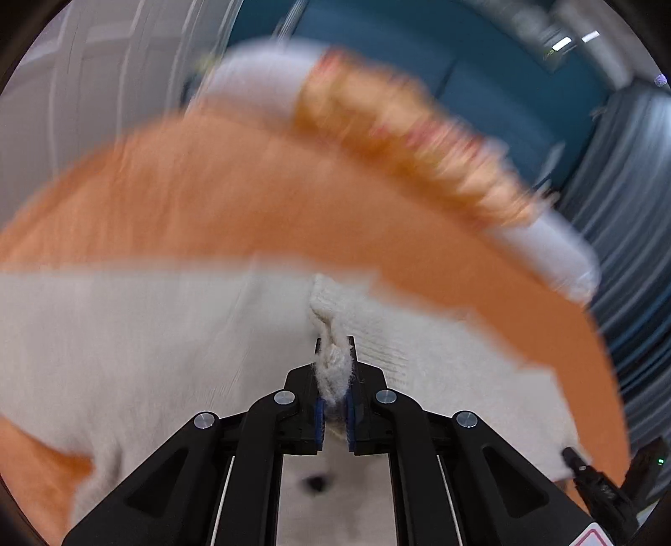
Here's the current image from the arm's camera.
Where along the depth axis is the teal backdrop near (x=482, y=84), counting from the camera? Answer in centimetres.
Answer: I'd estimate 106.0 centimetres.
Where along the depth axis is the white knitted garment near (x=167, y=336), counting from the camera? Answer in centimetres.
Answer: I'd estimate 18.4 centimetres.
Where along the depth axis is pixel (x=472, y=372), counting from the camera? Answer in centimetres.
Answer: I'd estimate 26.9 centimetres.
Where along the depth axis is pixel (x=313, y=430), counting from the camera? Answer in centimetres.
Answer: I'd estimate 6.9 centimetres.
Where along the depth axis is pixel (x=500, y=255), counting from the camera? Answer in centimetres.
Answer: I'd estimate 61.2 centimetres.
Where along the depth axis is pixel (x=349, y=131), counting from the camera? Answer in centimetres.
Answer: I'd estimate 61.2 centimetres.
